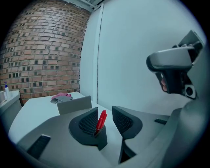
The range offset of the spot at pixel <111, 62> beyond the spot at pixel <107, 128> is 13.9 centimetres.
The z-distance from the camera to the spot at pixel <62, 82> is 52.0 centimetres.
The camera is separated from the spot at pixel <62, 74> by 50.3 centimetres.
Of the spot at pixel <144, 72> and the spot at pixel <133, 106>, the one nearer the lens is the spot at pixel <144, 72>.
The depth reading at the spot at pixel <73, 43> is 52.2 centimetres.
